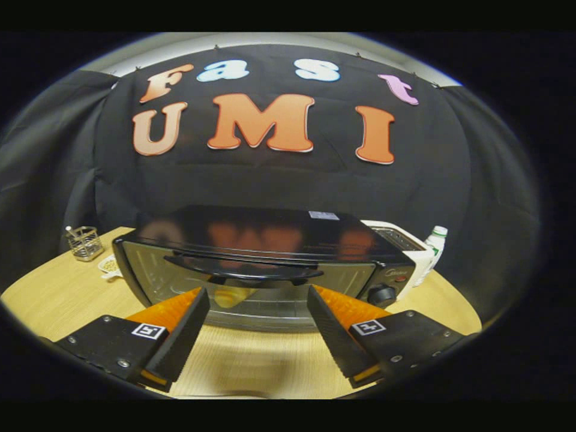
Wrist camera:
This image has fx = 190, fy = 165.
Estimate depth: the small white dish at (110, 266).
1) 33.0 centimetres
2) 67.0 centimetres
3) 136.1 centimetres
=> 1) 33.0 centimetres
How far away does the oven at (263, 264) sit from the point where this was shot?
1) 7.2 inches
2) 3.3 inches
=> 1) 7.2 inches
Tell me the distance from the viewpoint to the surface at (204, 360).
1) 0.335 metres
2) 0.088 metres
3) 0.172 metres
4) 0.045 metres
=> 3) 0.172 metres
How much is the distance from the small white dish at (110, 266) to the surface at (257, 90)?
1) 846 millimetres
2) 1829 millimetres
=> 1) 846 millimetres
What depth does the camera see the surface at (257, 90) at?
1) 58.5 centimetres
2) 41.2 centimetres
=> 1) 58.5 centimetres
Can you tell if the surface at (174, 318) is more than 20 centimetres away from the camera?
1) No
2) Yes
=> 1) No
